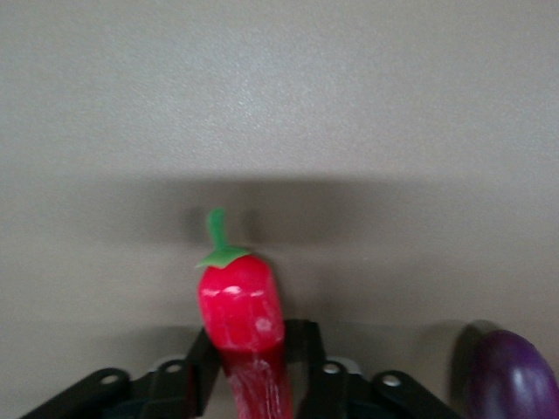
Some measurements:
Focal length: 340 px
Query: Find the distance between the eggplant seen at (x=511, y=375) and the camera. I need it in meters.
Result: 0.134 meters
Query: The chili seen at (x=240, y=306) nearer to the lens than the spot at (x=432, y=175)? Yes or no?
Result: Yes
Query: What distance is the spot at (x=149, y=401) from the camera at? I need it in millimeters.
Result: 92 millimeters
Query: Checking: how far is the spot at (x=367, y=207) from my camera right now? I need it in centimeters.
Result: 14.6 centimeters
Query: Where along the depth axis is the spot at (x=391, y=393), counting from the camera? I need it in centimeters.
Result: 10.3 centimeters
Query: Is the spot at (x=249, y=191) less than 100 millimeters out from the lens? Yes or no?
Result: No
